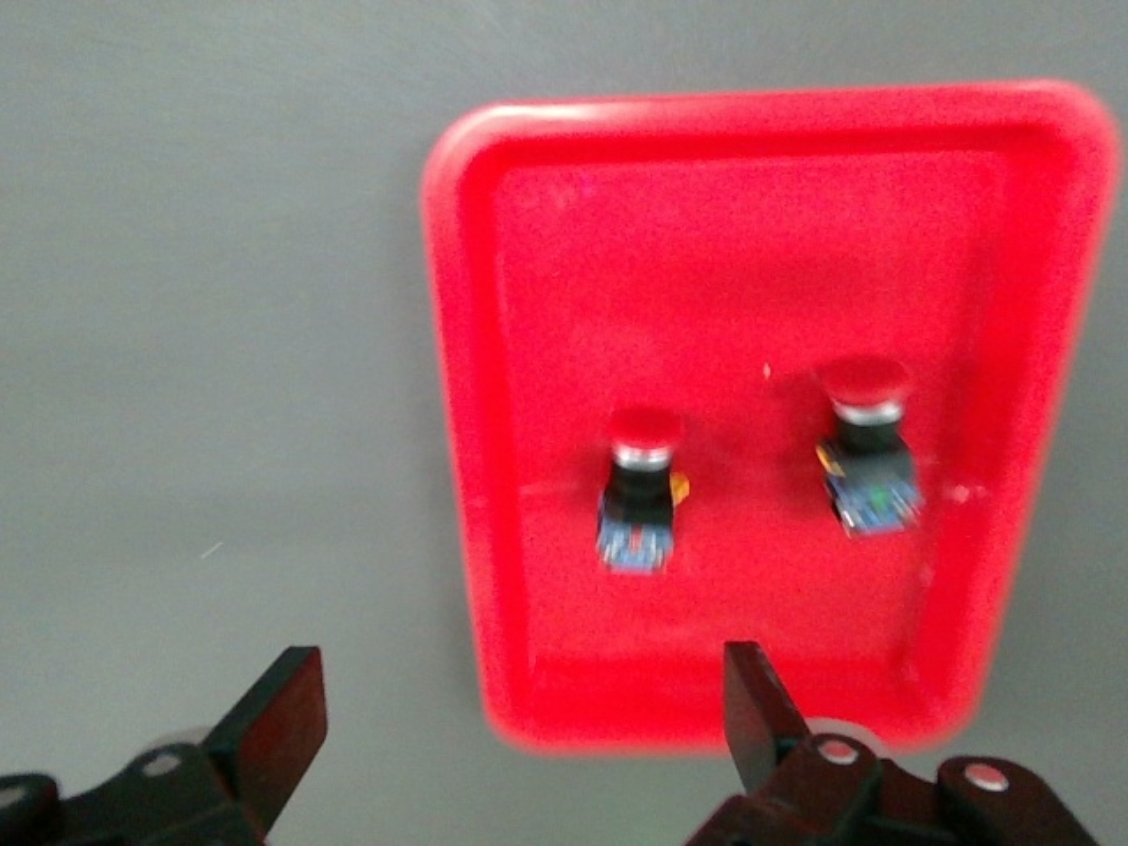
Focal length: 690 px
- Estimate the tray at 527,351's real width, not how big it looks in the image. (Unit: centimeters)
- 26.9 centimeters
